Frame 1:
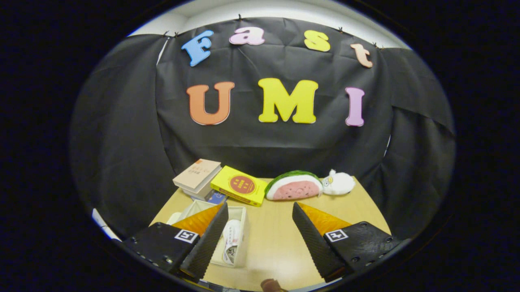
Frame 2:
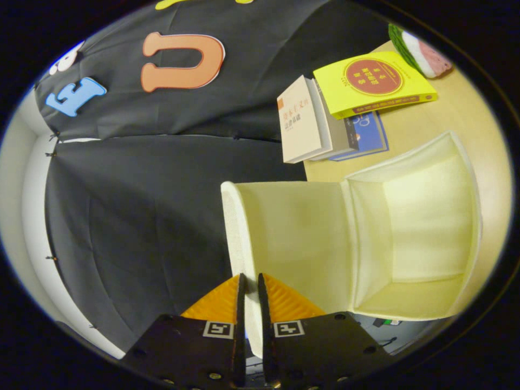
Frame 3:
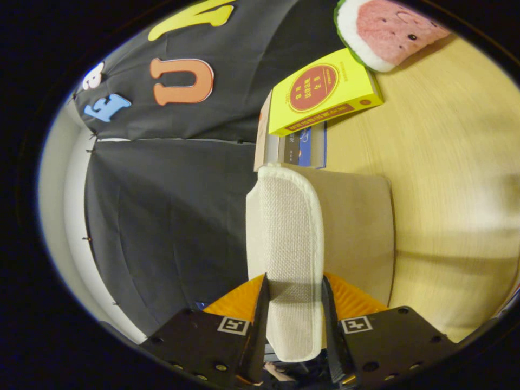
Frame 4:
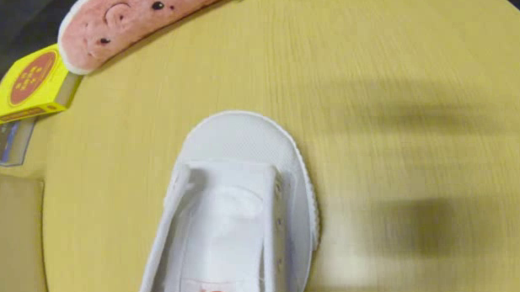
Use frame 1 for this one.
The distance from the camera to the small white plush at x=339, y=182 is 23 inches.
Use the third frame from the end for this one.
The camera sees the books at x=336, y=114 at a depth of 13 inches.
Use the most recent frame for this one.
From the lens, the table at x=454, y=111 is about 6 inches away.
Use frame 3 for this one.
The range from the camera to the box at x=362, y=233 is 6 inches.
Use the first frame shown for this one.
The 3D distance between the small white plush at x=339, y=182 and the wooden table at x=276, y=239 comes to 18 inches.
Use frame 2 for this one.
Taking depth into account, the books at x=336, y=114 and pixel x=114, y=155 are 41 inches apart.
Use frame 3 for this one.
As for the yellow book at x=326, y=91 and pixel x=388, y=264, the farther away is the yellow book at x=326, y=91.
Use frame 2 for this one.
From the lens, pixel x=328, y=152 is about 15 inches away.
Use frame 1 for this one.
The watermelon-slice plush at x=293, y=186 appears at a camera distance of 23 inches.
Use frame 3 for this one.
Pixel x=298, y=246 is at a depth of 5 inches.
